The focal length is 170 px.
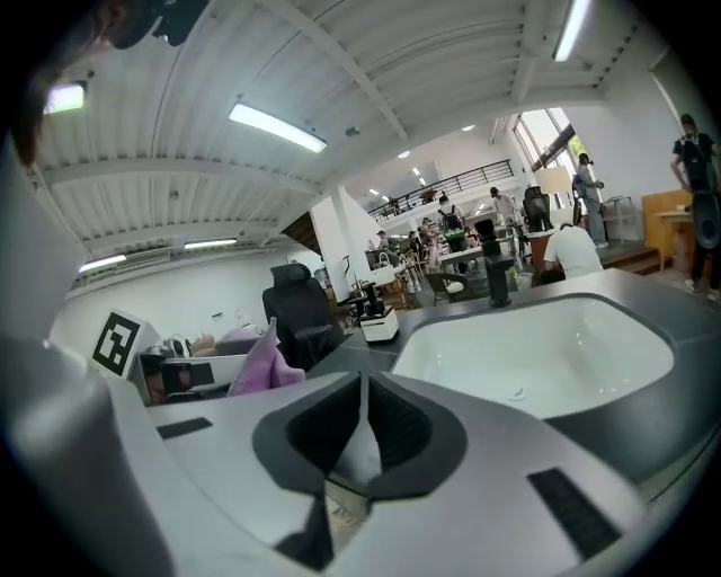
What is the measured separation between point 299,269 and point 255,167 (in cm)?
212.4

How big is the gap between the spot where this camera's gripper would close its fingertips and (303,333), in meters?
0.81

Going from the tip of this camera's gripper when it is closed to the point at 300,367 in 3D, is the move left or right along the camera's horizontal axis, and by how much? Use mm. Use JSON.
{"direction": "left", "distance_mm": 415}

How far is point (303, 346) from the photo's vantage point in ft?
3.32

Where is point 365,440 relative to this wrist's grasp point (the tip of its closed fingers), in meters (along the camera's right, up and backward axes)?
(0.008, -0.114, -0.045)

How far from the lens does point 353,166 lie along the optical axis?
2672 millimetres

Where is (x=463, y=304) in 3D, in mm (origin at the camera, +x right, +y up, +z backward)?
(289, -46, -455)

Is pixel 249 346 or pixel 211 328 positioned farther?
pixel 211 328

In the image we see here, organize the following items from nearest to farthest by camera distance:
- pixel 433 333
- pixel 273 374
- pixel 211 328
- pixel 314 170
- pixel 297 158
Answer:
1. pixel 273 374
2. pixel 433 333
3. pixel 297 158
4. pixel 314 170
5. pixel 211 328

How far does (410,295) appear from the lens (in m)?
2.83

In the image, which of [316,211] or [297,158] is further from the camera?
[316,211]

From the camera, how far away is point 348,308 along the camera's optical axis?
329.7 centimetres

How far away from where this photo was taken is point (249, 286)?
14.799 feet

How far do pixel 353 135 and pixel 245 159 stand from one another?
4.990 ft

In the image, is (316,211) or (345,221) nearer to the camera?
(345,221)

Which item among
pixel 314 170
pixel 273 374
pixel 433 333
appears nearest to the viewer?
pixel 273 374

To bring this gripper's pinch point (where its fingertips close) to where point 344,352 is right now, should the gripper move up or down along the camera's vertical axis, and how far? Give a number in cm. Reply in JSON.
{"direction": "down", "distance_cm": 9.9}

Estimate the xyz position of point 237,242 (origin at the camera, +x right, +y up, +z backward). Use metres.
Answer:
(-3.651, 1.332, -4.134)

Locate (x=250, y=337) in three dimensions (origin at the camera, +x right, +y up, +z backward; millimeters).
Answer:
(-129, -55, -169)

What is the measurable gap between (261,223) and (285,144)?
7.845ft

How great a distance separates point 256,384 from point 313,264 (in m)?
6.68

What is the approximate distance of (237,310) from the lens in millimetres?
4131

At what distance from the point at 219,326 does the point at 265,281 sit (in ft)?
6.26

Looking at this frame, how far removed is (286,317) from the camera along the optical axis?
104.3 cm

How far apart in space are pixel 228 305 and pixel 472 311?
212.47 inches

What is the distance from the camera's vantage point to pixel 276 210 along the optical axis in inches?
137.79

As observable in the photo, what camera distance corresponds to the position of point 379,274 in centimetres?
232.4
